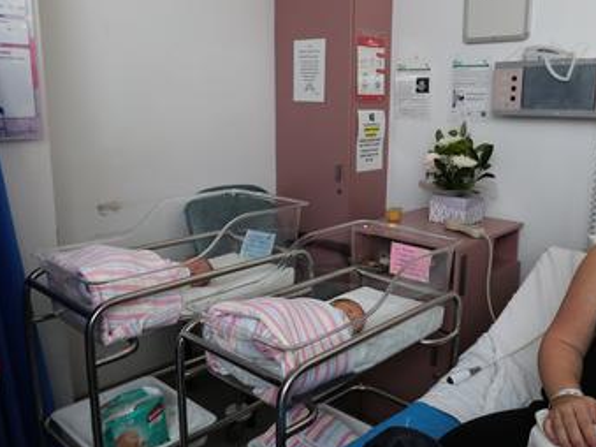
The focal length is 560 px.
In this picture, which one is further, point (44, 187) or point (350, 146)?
point (350, 146)

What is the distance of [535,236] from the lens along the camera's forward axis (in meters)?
2.25

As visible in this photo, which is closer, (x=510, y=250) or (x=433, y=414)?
(x=433, y=414)

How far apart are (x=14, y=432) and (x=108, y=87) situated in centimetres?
125

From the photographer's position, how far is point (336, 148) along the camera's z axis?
99.0 inches

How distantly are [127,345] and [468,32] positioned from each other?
1.79 metres

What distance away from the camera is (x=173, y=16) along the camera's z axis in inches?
92.2

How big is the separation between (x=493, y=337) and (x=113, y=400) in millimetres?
1229

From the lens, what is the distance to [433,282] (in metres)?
1.79

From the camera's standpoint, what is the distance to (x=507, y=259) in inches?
90.5

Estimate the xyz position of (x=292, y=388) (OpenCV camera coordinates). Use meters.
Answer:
(-0.01, 0.35, 1.23)

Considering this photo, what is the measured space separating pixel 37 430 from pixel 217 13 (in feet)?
5.86

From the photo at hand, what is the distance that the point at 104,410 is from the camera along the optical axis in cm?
179

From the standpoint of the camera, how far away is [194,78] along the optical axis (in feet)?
8.03

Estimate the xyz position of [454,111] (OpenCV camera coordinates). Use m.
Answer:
(0.69, -0.49, 2.41)

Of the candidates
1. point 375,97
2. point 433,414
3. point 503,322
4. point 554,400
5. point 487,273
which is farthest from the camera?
point 375,97

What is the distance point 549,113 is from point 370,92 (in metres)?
0.78

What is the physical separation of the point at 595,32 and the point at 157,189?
182cm

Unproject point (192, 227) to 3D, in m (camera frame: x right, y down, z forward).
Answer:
(-0.44, 0.02, 2.36)

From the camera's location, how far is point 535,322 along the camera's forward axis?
176 centimetres

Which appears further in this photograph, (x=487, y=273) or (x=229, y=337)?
(x=487, y=273)

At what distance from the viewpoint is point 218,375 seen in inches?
56.4

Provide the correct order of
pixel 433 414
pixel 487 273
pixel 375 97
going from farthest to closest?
pixel 375 97 → pixel 487 273 → pixel 433 414
